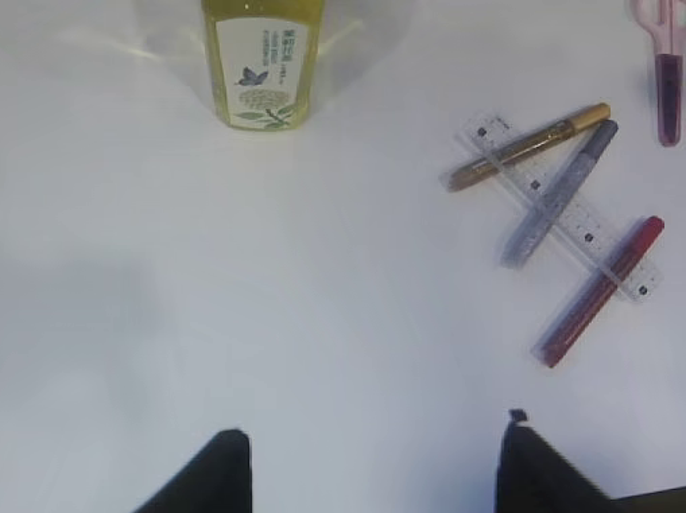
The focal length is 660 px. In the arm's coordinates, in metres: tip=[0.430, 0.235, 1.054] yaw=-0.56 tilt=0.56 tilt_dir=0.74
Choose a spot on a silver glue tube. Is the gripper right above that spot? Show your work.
Silver glue tube: at (531, 232)
Going straight down, the gripper lands at: (287, 431)
Error right in the image ≈ 0.159 m
Error up in the image ≈ 0.134 m
Image right, in the arm's axes = (cos(yaw), sin(yaw)) = (cos(-0.56), sin(-0.56)) = (0.847, -0.531)
Image up, in the arm's axes = (-sin(yaw), cos(yaw)) = (0.531, 0.847)
Move = error right * image right + error up * image up = 0.159 * (0.847, -0.531) + 0.134 * (0.531, 0.847) = (0.206, 0.029) m
Goal = tip + move = (0.430, 0.235) + (0.206, 0.029) = (0.636, 0.264) m
Distance to move = sqrt(0.206^2 + 0.029^2) = 0.208 m
Lined up (within 0.02 m)? 0.208 >= 0.02, so no
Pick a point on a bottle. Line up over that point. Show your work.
Bottle: at (262, 41)
Going straight down, the gripper lands at: (287, 431)
Error right in the image ≈ -0.024 m
Error up in the image ≈ 0.190 m
Image right, in the arm's axes = (cos(yaw), sin(yaw)) = (cos(-0.56), sin(-0.56)) = (0.847, -0.531)
Image up, in the arm's axes = (-sin(yaw), cos(yaw)) = (0.531, 0.847)
Move = error right * image right + error up * image up = -0.024 * (0.847, -0.531) + 0.190 * (0.531, 0.847) = (0.081, 0.174) m
Goal = tip + move = (0.430, 0.235) + (0.081, 0.174) = (0.511, 0.409) m
Distance to move = sqrt(0.081^2 + 0.174^2) = 0.192 m
Lined up already (within 0.02 m)? 0.192 >= 0.02, so no
